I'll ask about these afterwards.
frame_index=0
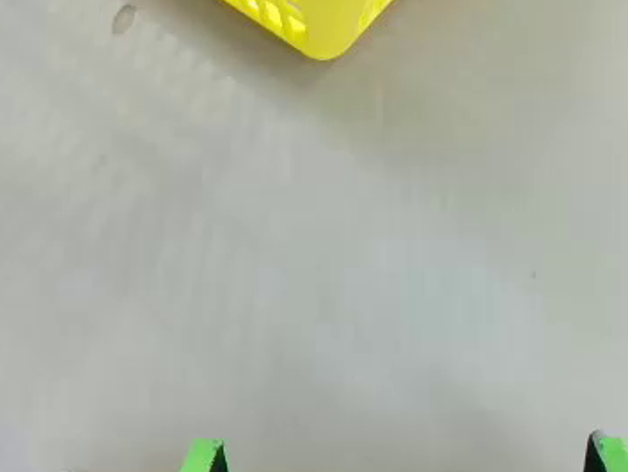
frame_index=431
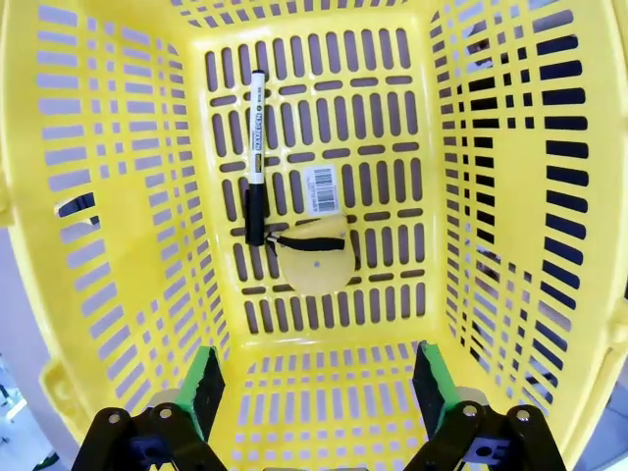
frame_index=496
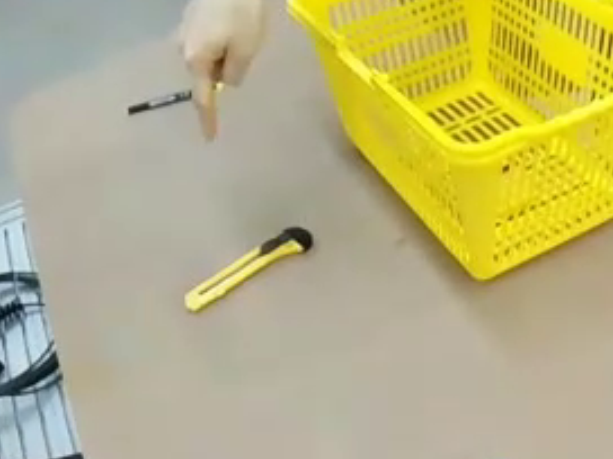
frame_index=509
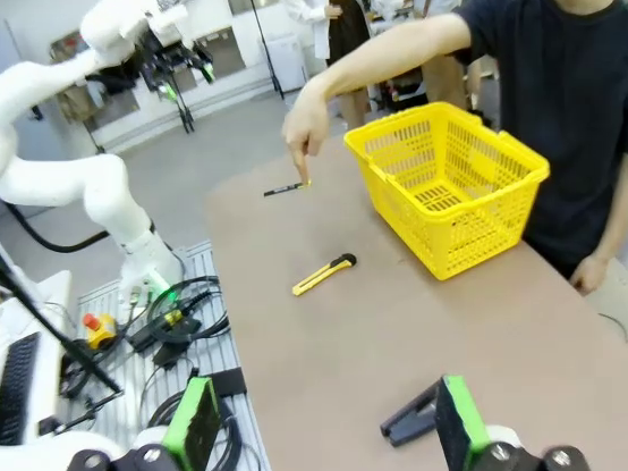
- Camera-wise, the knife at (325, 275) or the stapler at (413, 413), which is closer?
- It's the stapler.
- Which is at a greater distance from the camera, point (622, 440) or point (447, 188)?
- Point (447, 188) is further.
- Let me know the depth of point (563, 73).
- The depth is 24.5 inches.
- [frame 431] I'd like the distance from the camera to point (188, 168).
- I'd estimate 9.8 inches.
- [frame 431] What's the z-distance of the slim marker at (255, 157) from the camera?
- Estimated at 10.1 inches.
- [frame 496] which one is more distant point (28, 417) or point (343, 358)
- point (28, 417)
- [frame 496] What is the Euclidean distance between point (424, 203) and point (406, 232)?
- My estimate is 2.1 inches.
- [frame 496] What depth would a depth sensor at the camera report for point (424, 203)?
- About 30.5 inches.
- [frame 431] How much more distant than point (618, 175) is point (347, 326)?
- 8.4 inches.
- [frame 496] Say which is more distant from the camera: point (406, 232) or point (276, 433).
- Probably point (406, 232).
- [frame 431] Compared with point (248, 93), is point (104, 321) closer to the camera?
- Yes
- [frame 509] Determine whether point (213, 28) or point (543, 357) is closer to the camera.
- That's point (543, 357).
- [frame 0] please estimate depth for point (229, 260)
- 10.2 inches.
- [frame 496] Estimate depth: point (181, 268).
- Estimated at 33.0 inches.
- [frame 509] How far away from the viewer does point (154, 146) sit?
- It's about 161.5 inches away.
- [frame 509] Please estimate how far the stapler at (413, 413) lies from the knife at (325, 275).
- Estimated: 13.7 inches.
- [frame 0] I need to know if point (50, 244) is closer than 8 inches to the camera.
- No
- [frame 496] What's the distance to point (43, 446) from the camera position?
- About 34.3 inches from the camera.
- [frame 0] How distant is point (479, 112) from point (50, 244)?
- Around 7.6 inches.
